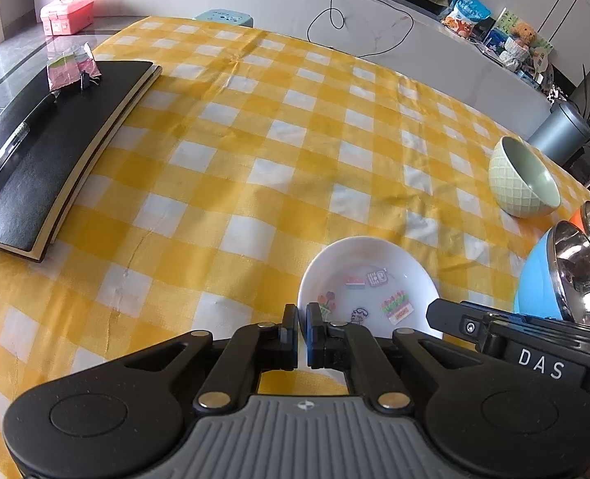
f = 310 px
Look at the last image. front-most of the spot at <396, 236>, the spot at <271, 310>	The spot at <271, 310>.
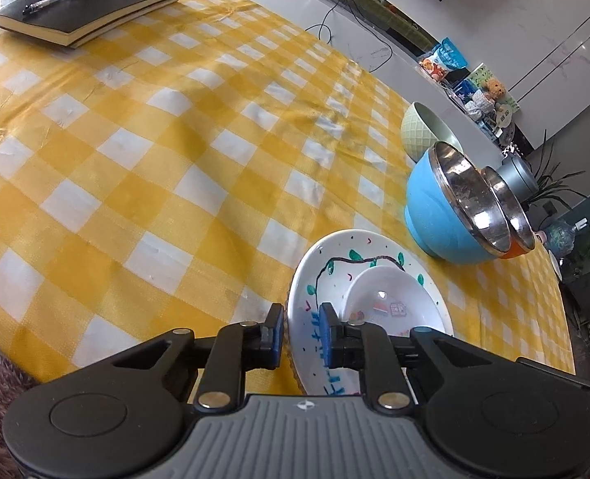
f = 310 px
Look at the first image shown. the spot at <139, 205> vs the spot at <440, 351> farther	The spot at <139, 205>.
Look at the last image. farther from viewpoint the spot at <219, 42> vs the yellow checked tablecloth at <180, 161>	The spot at <219, 42>.
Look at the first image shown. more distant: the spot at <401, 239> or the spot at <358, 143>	The spot at <358, 143>.
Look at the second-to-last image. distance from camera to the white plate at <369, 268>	189 millimetres.
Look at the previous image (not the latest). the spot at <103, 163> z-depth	191 millimetres.
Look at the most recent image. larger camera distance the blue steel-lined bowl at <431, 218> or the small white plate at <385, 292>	The blue steel-lined bowl.
